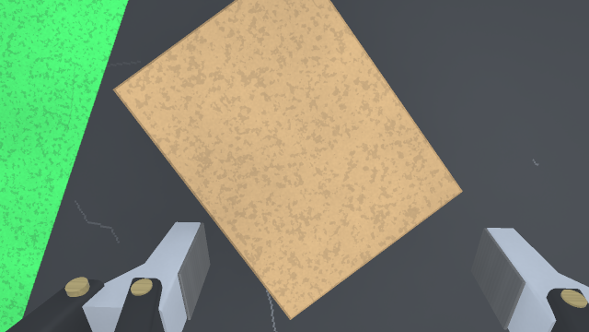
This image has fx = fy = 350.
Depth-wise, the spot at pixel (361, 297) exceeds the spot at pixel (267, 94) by 2.9 cm.
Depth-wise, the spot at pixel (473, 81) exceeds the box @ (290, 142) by 2.6 cm.
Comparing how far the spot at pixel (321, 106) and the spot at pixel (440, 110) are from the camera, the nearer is the spot at pixel (321, 106).
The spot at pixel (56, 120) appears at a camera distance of 11.6 cm.
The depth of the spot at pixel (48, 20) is 11.4 cm.
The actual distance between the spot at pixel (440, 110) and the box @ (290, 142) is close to 6.0 cm.
